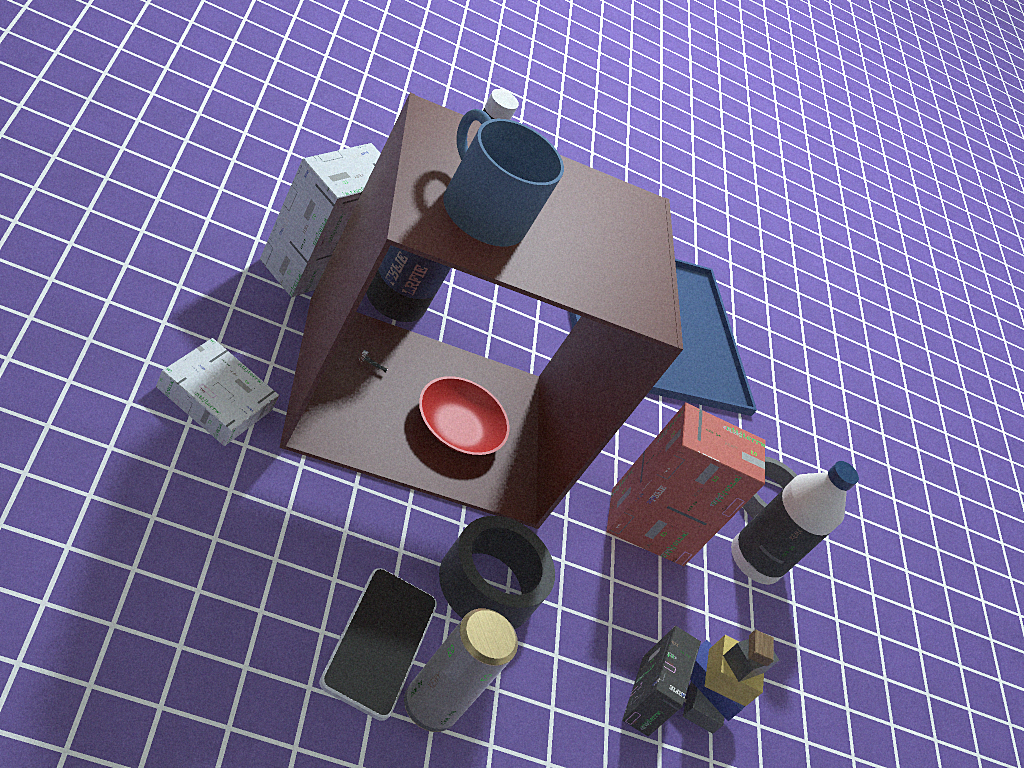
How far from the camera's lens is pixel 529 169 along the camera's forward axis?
1.134m

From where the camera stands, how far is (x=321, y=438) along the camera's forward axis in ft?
4.170

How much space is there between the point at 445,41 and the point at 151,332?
80.4cm

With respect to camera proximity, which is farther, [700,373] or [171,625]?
[700,373]

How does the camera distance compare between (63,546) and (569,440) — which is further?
(569,440)

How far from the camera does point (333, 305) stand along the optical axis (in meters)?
1.217

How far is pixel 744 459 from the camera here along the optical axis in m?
1.291

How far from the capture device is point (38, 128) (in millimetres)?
1383

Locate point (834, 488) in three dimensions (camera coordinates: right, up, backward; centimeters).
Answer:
(34.4, -11.1, -133.6)

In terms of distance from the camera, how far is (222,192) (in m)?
1.448

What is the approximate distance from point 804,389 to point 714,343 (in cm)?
14.4

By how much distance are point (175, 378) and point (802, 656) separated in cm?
73.3

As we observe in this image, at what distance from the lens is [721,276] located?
1794 millimetres

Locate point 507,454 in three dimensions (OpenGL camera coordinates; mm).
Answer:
(-5, -77, -1372)

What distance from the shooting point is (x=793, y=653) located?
1.376m

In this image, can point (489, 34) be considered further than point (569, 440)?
Yes

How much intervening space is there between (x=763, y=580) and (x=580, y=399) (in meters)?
0.312
